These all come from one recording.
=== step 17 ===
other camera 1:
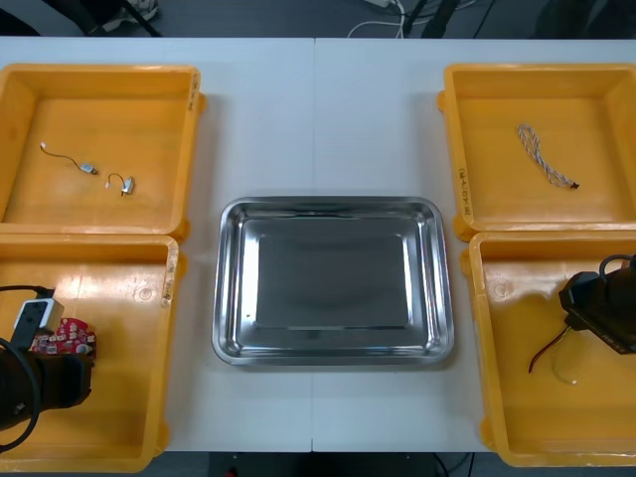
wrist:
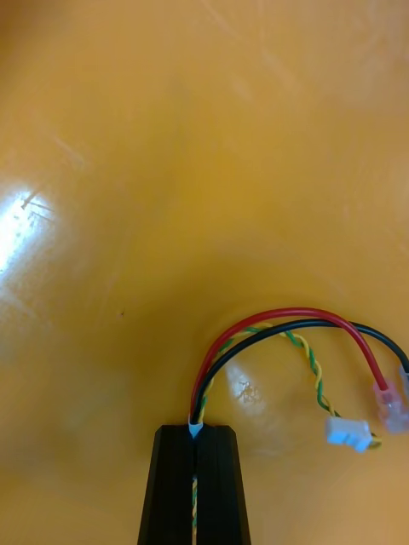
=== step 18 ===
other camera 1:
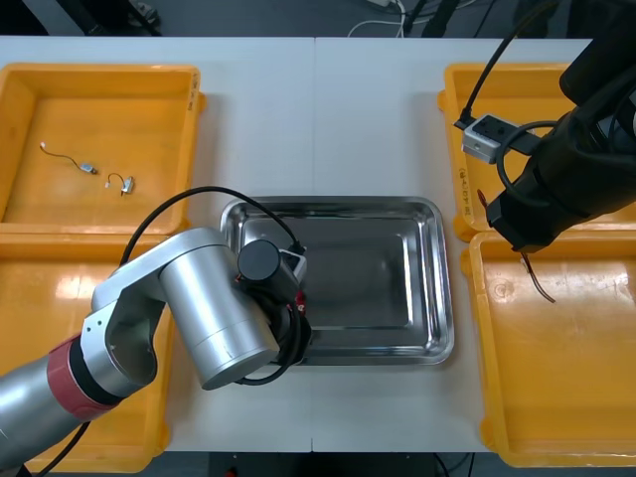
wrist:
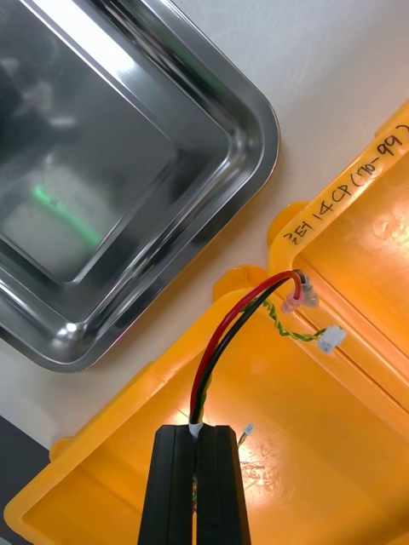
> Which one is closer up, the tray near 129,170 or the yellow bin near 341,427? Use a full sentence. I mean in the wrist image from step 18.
Of the tray near 129,170 and the yellow bin near 341,427, the lower depth value goes to the tray.
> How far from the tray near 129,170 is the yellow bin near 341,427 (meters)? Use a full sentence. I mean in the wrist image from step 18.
The segment joining the yellow bin near 341,427 and the tray near 129,170 has a length of 0.280m.
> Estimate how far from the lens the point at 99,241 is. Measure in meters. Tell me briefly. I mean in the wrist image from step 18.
The point at 99,241 appears at a camera distance of 0.259m.
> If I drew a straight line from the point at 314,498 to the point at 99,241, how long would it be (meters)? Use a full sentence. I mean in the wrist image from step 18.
As the crow flies, the point at 314,498 to the point at 99,241 is 0.319m.
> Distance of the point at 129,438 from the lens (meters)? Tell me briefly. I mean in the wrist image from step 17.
The point at 129,438 lies at roughly 0.101m from the camera.
